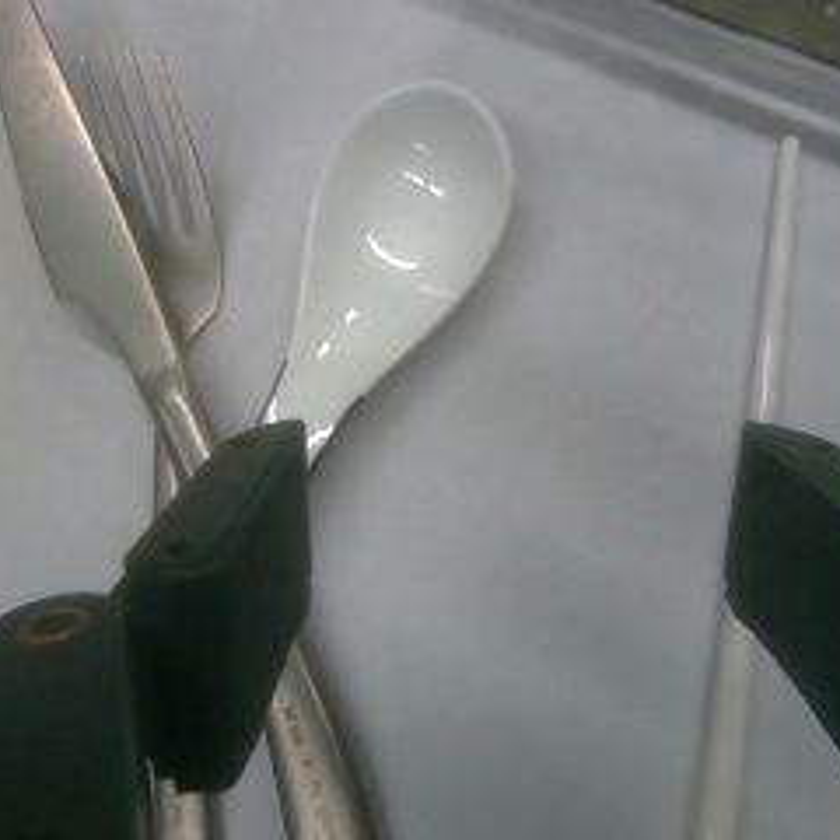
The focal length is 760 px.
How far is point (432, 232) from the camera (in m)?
0.162
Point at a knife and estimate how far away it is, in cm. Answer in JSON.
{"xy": [78, 218], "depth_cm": 17.0}
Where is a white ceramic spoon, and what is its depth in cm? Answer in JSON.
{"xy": [411, 201], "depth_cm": 16.4}
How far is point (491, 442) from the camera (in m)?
0.164
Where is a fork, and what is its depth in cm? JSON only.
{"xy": [145, 141], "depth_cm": 19.0}
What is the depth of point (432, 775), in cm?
15.1
